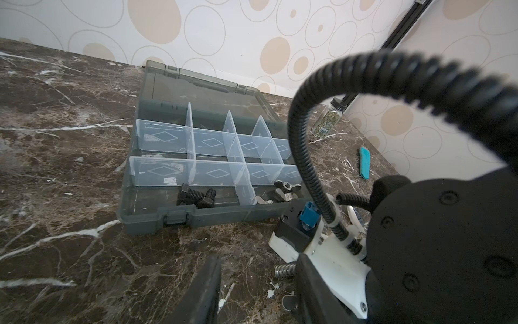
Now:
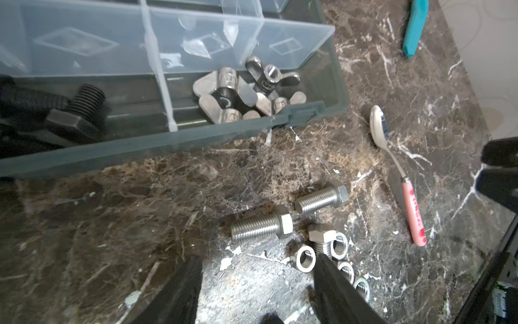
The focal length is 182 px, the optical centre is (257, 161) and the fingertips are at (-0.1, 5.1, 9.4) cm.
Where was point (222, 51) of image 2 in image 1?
[264, 176]
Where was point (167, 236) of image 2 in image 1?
[238, 268]
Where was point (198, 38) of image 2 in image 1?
[257, 171]
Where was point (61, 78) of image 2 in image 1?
[203, 186]
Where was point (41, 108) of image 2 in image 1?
[198, 196]
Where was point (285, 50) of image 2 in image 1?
[292, 176]
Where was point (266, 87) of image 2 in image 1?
[285, 191]
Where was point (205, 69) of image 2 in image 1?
[255, 184]
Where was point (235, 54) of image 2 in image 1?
[268, 178]
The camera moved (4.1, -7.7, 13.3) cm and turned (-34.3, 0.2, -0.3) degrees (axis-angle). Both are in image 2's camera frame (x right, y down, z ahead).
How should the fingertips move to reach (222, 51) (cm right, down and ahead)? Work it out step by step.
Same point in image 1: (264, 176)
Lens distortion: small
Without the rotation = (264, 176) rotated by (34.3, -0.2, 0.3) degrees = (265, 58)
Disparity in x = 265 - 222 = 43 px
Pixels from centre = 265 - 257 = 8 px
Depth = (focal length * move right - pixels from centre * move ahead) / disparity = (182 * 4.1 - 8 * 13.3) / 43 = (746.2 - 106.4) / 43 = 639.8 / 43 = 14.9 cm
Right of the camera: about -2.8 cm
Down from the camera: about -8.4 cm
Offset = (right, down, depth) - fingertips = (-2.8, -8.4, 14.9) - (-0.1, 5.1, 9.4) = (-2.7, -13.5, 5.5) cm
Between the fingers? no
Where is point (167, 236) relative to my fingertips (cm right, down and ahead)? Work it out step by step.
Same point in image 1: (238, 268)
Lens distortion: small
Without the rotation = (238, 268) rotated by (34.3, -0.2, 0.3) degrees = (240, 149)
Disparity in y = 149 - 236 = -87 px
Pixels from centre = 149 - 161 = -12 px
Depth = (focal length * move down - pixels from centre * move ahead) / disparity = (182 * (-7.7) - (-12) * 13.3) / (-87) = (-1401.4 - (-159.6)) / (-87) = -1241.8 / (-87) = 14.3 cm
Right of the camera: about -7.0 cm
Down from the camera: about 5.5 cm
Offset = (right, down, depth) - fingertips = (-7.0, 5.5, 14.3) - (-0.1, 5.1, 9.4) = (-6.9, 0.4, 4.9) cm
Between the fingers? no
